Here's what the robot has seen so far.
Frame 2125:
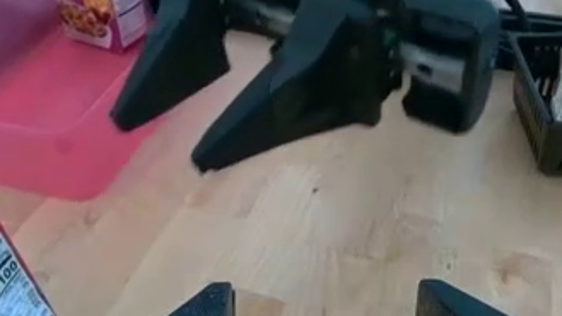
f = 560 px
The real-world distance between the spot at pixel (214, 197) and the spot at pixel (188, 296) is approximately 8.2 cm.
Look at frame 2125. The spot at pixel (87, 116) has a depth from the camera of 35.2 cm.
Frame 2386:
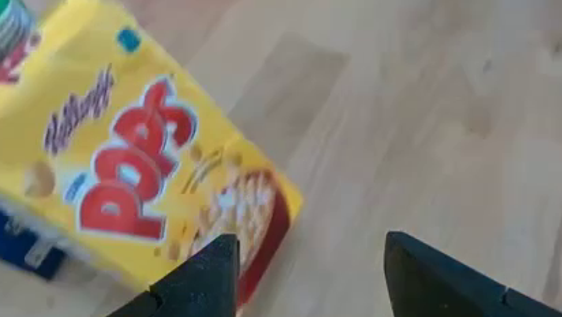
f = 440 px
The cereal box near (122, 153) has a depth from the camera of 15.1 cm.
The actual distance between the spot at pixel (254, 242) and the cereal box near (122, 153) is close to 6.9 cm.
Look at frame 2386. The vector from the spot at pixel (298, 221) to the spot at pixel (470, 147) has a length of 10.5 cm.
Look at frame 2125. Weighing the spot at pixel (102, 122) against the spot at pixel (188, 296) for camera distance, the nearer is the spot at pixel (188, 296).
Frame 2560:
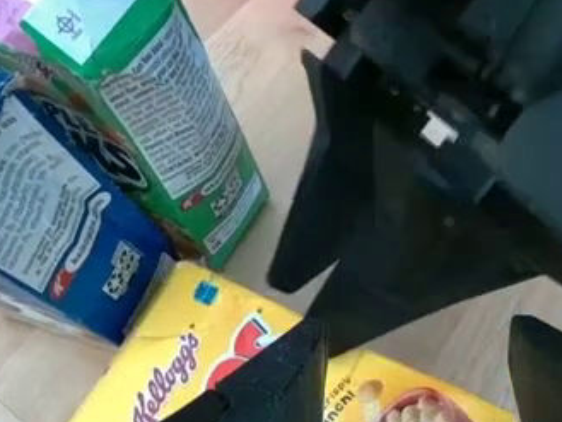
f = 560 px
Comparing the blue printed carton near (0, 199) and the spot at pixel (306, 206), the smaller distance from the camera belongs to the blue printed carton near (0, 199).
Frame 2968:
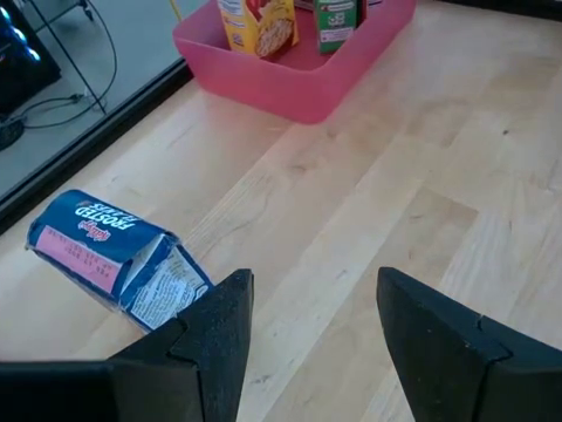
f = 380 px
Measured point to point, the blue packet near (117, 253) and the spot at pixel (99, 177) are 24.5 cm apart.
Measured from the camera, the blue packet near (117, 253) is 16.9 cm away.
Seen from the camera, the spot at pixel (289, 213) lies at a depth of 31.7 cm.
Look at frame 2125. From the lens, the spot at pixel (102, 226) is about 36.1 cm away.
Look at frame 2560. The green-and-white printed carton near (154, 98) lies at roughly 15.9 cm from the camera.
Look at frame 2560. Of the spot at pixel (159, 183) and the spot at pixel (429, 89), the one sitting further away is the spot at pixel (159, 183).
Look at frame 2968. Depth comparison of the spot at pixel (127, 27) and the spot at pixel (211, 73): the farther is the spot at pixel (127, 27).
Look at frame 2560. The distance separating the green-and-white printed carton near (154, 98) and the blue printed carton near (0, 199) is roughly 4.6 cm.
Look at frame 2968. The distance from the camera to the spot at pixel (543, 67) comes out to 37.4 cm.
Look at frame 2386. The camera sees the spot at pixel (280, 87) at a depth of 27.6 cm.
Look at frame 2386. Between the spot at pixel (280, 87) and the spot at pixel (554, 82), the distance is 16.4 cm.
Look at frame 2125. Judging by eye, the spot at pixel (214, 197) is 37.8 cm from the camera.
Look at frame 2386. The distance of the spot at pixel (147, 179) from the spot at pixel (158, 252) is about 2.6 cm.
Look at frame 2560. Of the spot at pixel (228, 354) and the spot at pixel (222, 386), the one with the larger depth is the spot at pixel (228, 354).
